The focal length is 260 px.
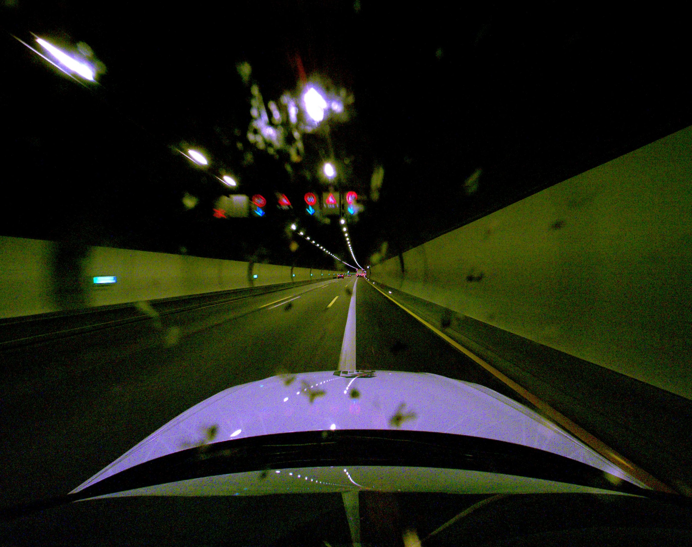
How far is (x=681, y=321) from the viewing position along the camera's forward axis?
2994 millimetres

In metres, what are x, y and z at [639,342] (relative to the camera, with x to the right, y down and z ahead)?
(3.77, 0.90, 3.38)

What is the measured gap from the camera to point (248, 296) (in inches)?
706

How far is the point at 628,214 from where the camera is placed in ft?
11.9

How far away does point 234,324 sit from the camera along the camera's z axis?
8.16m

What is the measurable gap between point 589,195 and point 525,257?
1.96 m

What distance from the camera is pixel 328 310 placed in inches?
424

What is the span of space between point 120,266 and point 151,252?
2054mm

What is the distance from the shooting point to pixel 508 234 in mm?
6450

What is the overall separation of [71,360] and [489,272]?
9.76 metres

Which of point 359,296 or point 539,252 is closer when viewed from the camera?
point 539,252

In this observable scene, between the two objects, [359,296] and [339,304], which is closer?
[339,304]

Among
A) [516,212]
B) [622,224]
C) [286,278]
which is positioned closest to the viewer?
[622,224]

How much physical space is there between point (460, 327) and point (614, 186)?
13.2ft

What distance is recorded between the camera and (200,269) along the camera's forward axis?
21.5m

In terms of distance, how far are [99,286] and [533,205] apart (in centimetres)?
1825

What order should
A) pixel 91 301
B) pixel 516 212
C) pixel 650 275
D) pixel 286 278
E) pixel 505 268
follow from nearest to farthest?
pixel 650 275 < pixel 516 212 < pixel 505 268 < pixel 91 301 < pixel 286 278

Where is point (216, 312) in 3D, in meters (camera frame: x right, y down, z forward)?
(-5.57, 1.67, 10.71)

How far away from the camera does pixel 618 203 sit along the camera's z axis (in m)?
3.74

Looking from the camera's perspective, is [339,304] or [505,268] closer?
[505,268]

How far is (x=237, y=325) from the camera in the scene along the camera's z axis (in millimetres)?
8010

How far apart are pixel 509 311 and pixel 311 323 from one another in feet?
17.8

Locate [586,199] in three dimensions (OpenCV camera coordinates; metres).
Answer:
(3.83, -1.16, 4.22)
